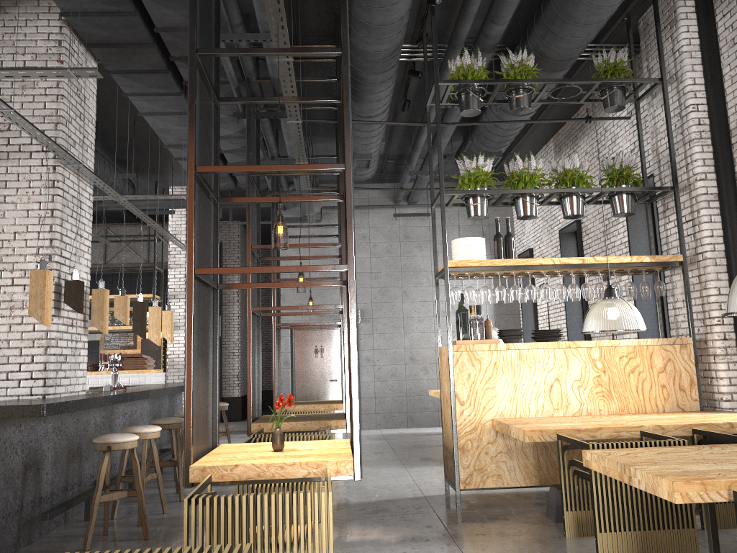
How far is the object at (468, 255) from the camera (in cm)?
630.6
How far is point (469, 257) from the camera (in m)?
6.284
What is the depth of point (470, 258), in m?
6.279
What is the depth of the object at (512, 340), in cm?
619.7
